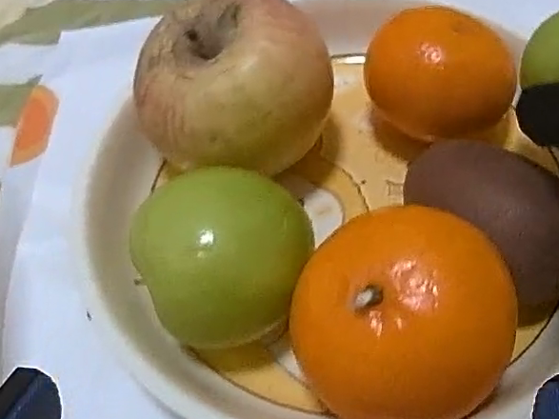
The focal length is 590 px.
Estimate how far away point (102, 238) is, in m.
0.19
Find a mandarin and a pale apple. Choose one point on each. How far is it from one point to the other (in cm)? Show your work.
Mandarin: at (406, 312), depth ≈ 13.3 cm
Pale apple: at (231, 76), depth ≈ 17.9 cm
Gap across the image ≈ 8.0 cm
Depth gap = 17.9 - 13.3 = 4.6 cm
Total distance = √(gap across the image² + depth gap²) = √(8.0² + 4.6²) = 9.2 cm
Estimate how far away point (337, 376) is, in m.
0.14
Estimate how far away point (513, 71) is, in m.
0.21
